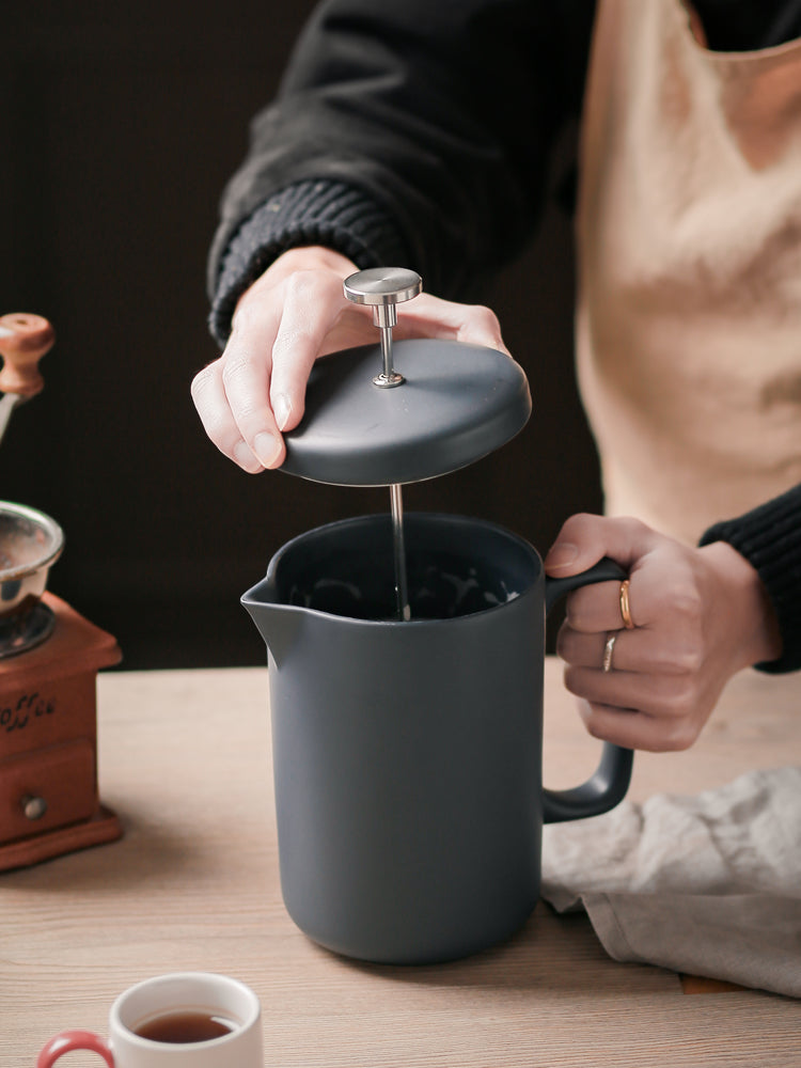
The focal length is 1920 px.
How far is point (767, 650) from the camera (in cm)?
97.7
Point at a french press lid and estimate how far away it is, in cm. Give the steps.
Pixel: (403, 399)
Opposite edges: (285, 434), (520, 370)
Apparent size = √((520 − 285)² + (434 − 370)²) = 244 px
Actual size ≈ 9.3 cm
Depth = focal length × actual size / apparent size = 1920 × 9.3 / 244 = 73.2 cm
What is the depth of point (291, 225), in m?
1.050
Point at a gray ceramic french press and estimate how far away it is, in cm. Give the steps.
Pixel: (413, 664)
Opposite edges: (392, 269), (419, 963)
Apparent size = √((419 − 392)² + (963 − 269)²) = 695 px
Actual size ≈ 28.2 cm
Depth = focal length × actual size / apparent size = 1920 × 28.2 / 695 = 77.9 cm
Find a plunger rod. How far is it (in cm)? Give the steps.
Pixel: (399, 553)
Opposite edges: (394, 483), (404, 622)
Apparent size = √((404 − 394)² + (622 − 483)²) = 139 px
Actual size ≈ 6.0 cm
Depth = focal length × actual size / apparent size = 1920 × 6.0 / 139 = 82.9 cm
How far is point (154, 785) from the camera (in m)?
0.950
